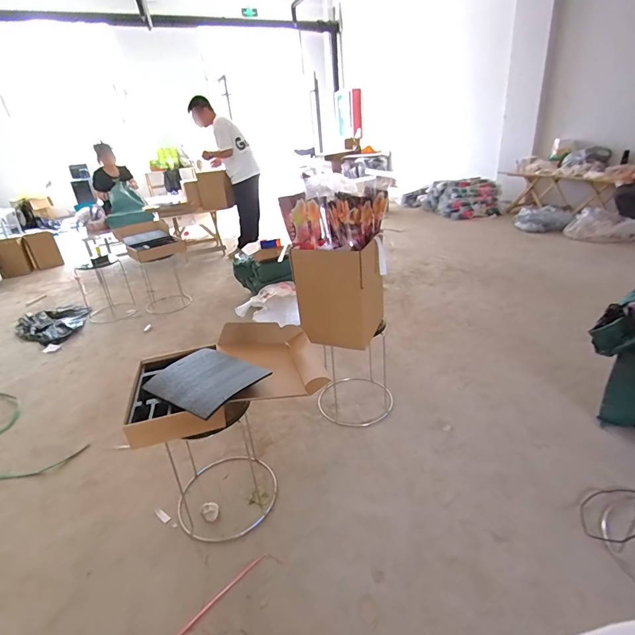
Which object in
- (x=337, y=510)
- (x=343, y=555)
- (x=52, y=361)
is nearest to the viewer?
(x=343, y=555)

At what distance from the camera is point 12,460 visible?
5.452 feet

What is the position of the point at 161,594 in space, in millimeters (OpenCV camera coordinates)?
(-469, 834, 1143)

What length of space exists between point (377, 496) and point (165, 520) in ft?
2.493

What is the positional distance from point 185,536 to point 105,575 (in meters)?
0.247

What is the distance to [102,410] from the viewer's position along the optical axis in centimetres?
190.4

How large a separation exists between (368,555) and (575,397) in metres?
1.055

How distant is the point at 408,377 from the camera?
1870 mm

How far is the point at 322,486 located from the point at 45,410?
1.521 metres

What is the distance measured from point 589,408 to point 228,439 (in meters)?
1.514

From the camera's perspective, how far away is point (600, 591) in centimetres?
102.3

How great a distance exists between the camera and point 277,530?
4.103ft

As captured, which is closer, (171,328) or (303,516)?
(303,516)

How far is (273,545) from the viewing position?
1.203 meters

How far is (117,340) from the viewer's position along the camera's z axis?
256.8 cm

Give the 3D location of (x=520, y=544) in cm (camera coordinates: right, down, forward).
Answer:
(61.9, 69.3, 114.8)

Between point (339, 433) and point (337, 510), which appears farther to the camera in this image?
point (339, 433)

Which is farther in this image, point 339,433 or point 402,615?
point 339,433

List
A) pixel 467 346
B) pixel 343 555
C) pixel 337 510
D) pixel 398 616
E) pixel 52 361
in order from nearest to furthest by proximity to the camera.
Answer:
pixel 398 616 < pixel 343 555 < pixel 337 510 < pixel 467 346 < pixel 52 361

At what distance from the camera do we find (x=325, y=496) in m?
1.364

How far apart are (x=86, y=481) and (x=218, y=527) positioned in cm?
64.0

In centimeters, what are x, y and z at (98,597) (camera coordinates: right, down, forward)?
(-65.5, 83.6, 113.3)

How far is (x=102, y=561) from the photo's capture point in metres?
1.225
